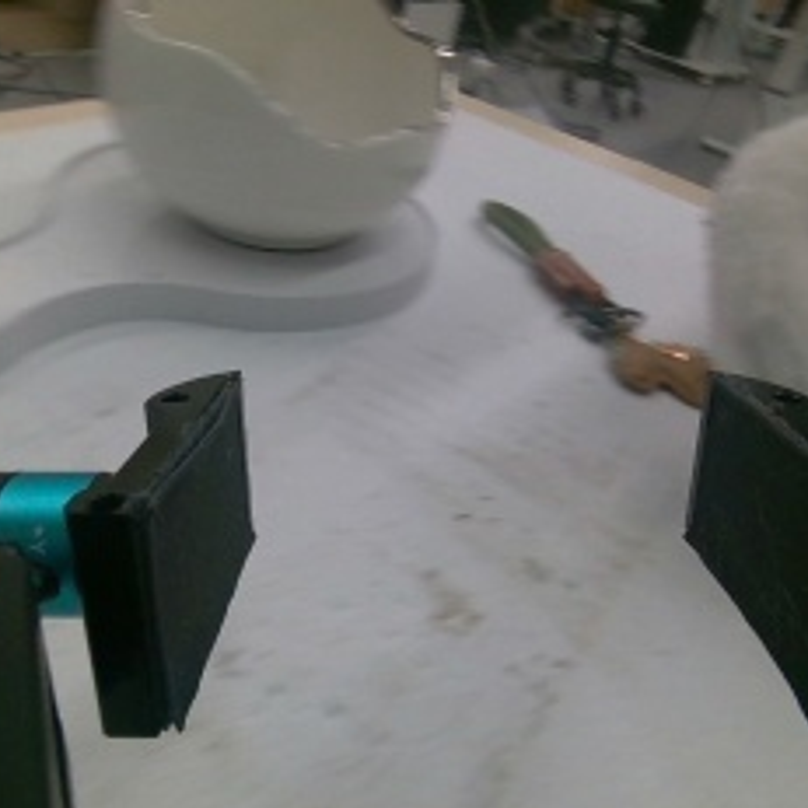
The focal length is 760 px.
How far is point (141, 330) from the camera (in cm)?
27.3
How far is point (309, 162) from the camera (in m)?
0.265
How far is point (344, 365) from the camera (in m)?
0.282
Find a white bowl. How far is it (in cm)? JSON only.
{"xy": [253, 110], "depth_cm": 25.1}
